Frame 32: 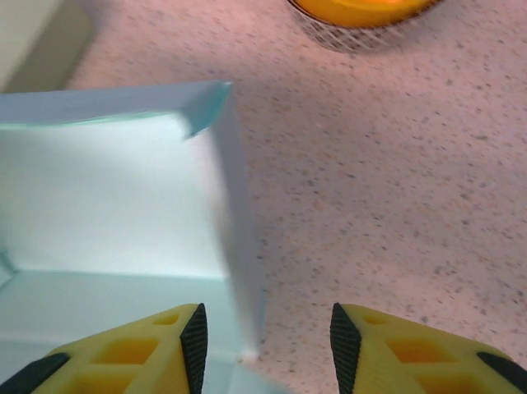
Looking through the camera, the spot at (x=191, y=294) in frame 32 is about 6.8 in away.
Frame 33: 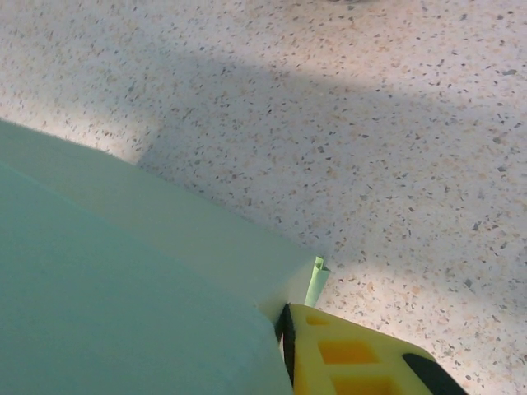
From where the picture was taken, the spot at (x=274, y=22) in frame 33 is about 9.1 in away.
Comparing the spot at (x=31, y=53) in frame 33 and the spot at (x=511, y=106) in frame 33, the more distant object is the spot at (x=31, y=53) in frame 33.
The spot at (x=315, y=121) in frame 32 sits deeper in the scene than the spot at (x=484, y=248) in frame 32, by 1.4 in.
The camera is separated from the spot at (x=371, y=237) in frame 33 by 7.4 in.
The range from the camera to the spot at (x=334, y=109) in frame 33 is 8.2 in.
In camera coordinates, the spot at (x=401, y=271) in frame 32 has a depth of 8.0 in.
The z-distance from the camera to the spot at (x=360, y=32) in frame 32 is 7.2 in.
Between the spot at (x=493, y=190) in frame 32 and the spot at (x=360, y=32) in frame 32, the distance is 5.2 in.
